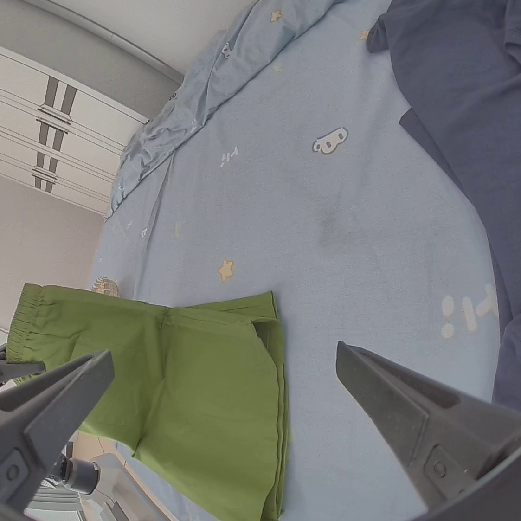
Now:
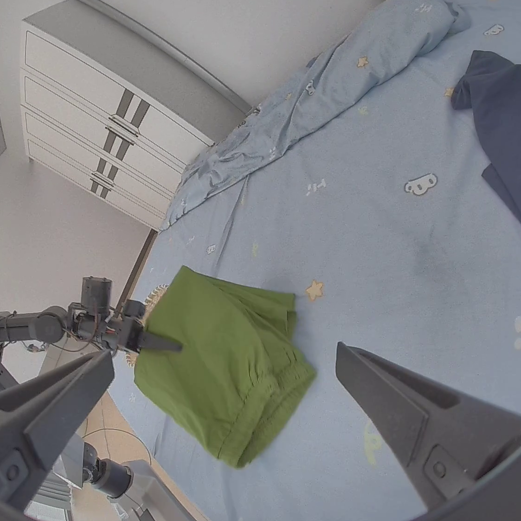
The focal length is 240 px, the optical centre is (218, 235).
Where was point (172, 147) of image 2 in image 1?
[107, 130]
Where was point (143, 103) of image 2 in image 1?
[69, 88]
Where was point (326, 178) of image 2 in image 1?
[239, 145]
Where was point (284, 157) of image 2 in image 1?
[204, 127]
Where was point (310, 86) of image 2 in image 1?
[226, 49]
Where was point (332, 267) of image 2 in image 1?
[241, 243]
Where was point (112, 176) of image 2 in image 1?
[53, 168]
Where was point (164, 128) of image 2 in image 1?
[96, 111]
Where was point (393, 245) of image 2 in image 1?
[298, 214]
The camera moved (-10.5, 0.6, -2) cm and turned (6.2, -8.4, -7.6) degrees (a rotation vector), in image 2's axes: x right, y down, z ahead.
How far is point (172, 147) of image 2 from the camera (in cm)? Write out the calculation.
Same point in image 1: (107, 130)
Lens distortion: too large to triangulate
Depth: about 161.0 cm
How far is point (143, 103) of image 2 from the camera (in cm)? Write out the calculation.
Same point in image 1: (69, 88)
Lens distortion: too large to triangulate
Depth: about 133.6 cm
